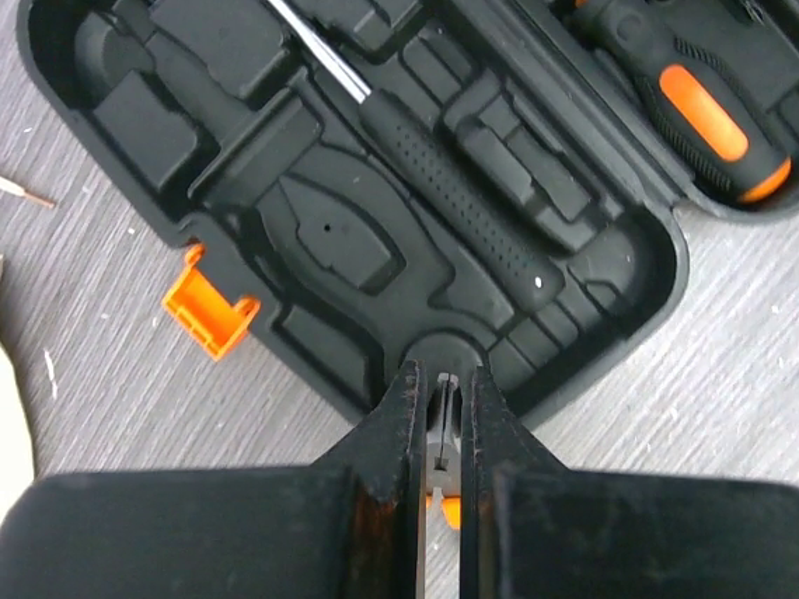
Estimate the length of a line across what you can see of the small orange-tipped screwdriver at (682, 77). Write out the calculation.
Actual size ≈ 2.8 cm
Edge pixels: (646, 106), (711, 55)
Size in pixels = √((711 - 646)² + (106 - 55)²) = 83 px
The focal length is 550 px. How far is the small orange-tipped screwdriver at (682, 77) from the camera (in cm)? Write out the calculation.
Distance from the camera = focal length × actual size / size in pixels = 550 × 2.8 / 83 = 18.6 cm
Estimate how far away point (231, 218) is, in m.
0.21
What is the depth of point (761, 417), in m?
0.24
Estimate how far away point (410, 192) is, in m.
0.22
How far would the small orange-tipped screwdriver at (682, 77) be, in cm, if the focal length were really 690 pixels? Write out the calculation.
Distance from the camera = focal length × actual size / size in pixels = 690 × 2.8 / 83 = 23.3 cm
